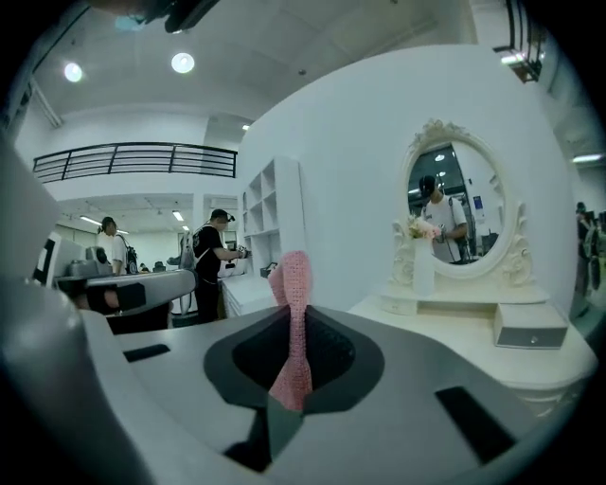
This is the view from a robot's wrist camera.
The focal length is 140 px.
- Which one is less deep in the scene, the pink cloth near (292, 283) or the point at (211, 164)? Return JSON.
- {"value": "pink cloth near (292, 283)"}
- Work out how far the point at (182, 282) is from the pink cloth near (292, 283). (Unit: inches) Return JSON.
- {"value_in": 4.0}
- Check which of the point at (373, 278) and the point at (304, 361) is farther from the camera. Return JSON.
- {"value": "point at (373, 278)"}
- Is the point at (333, 166) in front of the point at (408, 218), as seen from the camera? Return JSON.
- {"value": false}
- Which of the point at (271, 236) and the point at (182, 282) is at the greater distance from the camera? Return JSON.
- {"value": "point at (271, 236)"}
- Length of the straight line joining the point at (211, 164) and the point at (304, 361), in inches? Return JSON.
- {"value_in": 157.6}
